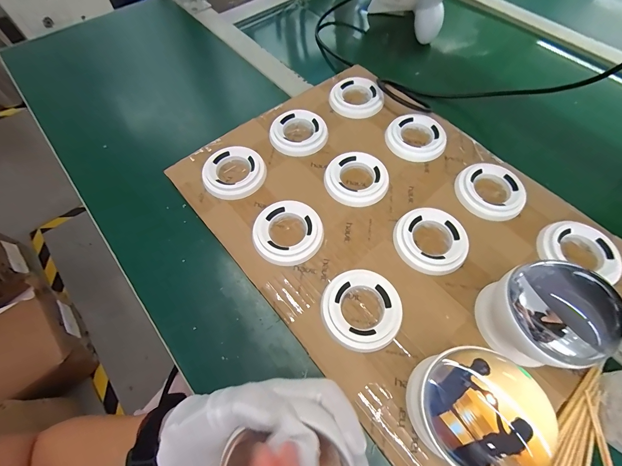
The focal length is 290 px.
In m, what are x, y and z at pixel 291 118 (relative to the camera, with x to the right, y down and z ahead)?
(-0.025, -0.147, 0.366)

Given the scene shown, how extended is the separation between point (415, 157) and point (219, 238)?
245mm

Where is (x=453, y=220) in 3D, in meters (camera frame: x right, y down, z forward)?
(0.146, -0.013, 0.293)

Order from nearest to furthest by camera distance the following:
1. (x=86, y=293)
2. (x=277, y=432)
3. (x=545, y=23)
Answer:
(x=277, y=432)
(x=545, y=23)
(x=86, y=293)

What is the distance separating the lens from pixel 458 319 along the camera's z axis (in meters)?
0.261

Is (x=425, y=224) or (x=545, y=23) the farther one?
(x=545, y=23)

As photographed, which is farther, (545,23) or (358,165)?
(545,23)

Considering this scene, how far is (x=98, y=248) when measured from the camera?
1.128 m

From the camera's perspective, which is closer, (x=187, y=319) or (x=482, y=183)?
(x=187, y=319)

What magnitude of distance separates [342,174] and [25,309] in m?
1.064

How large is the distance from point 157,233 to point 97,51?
1.712 ft

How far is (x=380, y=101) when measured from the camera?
1.261 feet

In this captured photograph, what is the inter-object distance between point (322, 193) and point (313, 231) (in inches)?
2.34

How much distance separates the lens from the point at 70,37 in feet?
1.674

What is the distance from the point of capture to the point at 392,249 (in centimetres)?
29.2

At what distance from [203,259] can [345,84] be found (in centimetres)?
29.9

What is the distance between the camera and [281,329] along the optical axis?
268 mm

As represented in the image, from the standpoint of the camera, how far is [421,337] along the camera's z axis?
256 millimetres

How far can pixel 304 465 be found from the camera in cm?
13.6

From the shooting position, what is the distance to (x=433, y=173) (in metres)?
0.339

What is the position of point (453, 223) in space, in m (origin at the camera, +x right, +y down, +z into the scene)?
(0.146, -0.010, 0.292)

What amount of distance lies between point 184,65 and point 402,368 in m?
0.820

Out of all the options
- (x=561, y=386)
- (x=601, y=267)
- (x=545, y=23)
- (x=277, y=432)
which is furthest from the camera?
(x=545, y=23)
